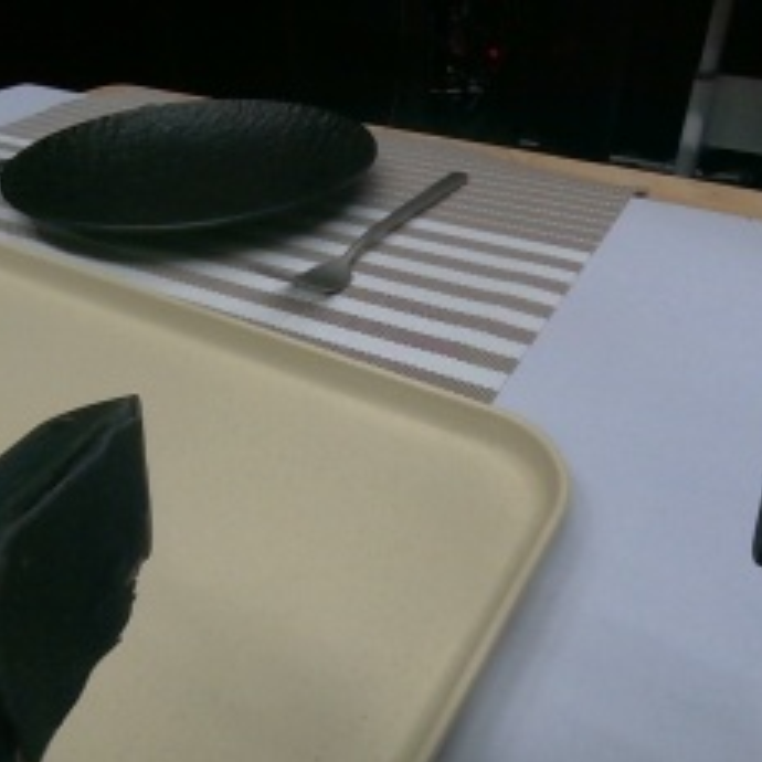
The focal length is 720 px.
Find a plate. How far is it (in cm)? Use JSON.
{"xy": [197, 163], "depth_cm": 43.7}
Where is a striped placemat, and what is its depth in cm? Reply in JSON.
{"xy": [445, 306], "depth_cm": 31.4}
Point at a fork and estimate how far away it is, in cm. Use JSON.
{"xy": [326, 279], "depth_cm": 33.0}
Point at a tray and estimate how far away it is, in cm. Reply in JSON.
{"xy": [359, 498], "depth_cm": 22.0}
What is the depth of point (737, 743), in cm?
16.1
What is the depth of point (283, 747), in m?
0.16
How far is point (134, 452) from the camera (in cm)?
8.4
